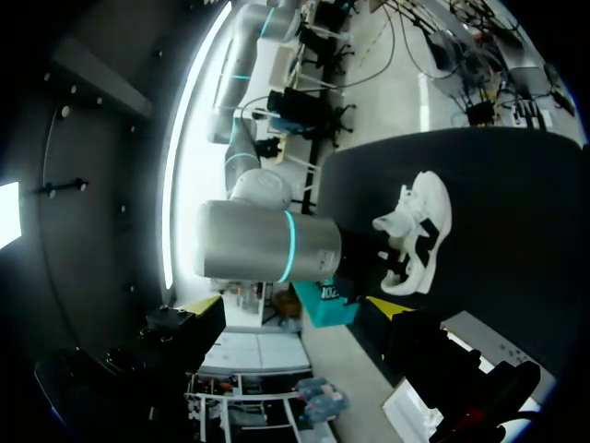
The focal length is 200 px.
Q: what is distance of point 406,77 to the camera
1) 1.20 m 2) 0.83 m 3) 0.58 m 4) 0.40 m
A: 1) 1.20 m
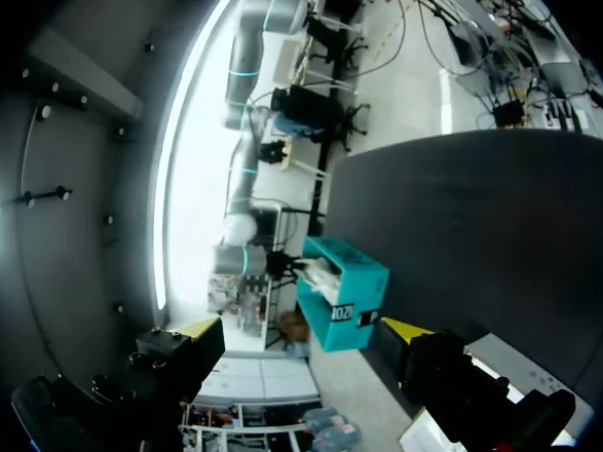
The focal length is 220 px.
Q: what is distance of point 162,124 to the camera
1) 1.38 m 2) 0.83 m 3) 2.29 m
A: 3) 2.29 m
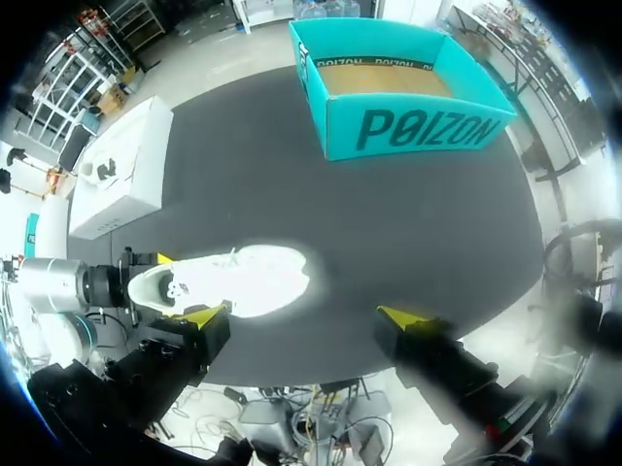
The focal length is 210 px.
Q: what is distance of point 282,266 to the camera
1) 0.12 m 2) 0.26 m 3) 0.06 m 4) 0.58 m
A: 2) 0.26 m
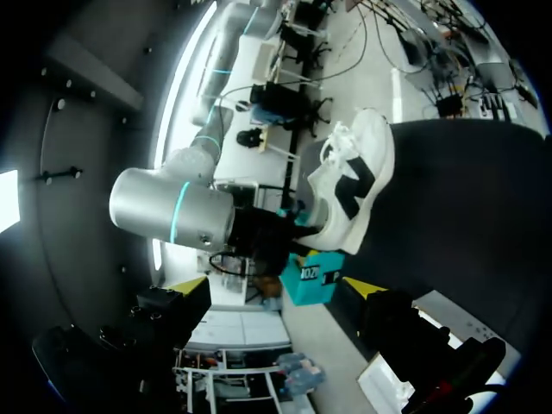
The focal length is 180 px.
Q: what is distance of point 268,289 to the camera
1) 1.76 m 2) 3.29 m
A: 2) 3.29 m
